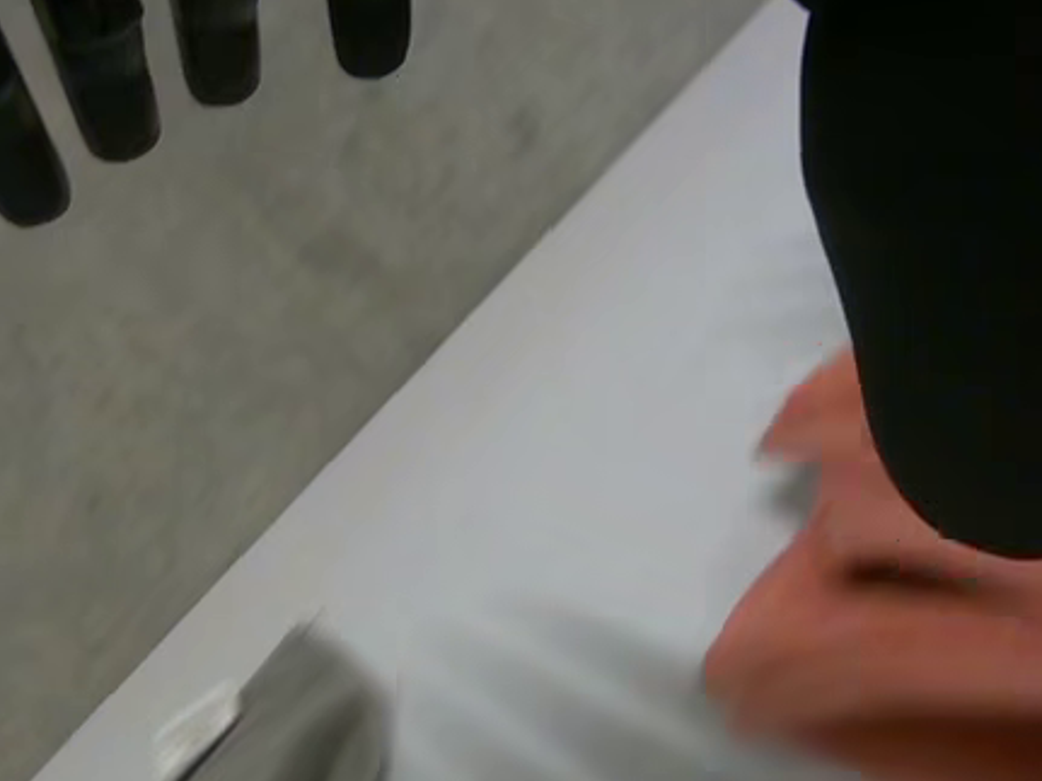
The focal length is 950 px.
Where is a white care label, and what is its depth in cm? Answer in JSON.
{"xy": [194, 731], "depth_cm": 42.1}
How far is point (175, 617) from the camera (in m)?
0.655
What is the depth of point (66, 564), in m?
0.627
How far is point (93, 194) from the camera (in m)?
0.616
